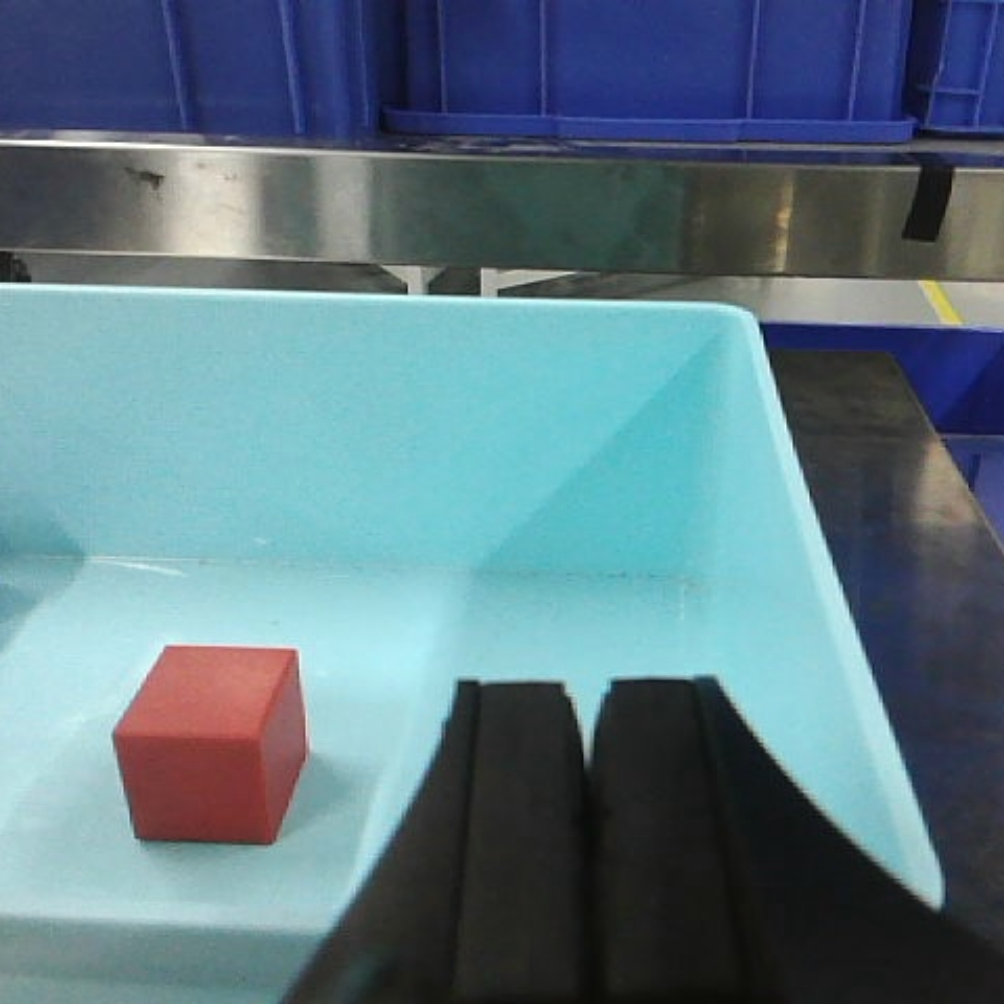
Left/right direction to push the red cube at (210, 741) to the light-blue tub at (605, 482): right.
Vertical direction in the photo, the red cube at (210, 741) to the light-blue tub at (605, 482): up.
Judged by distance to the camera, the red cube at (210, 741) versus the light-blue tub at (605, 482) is closer.
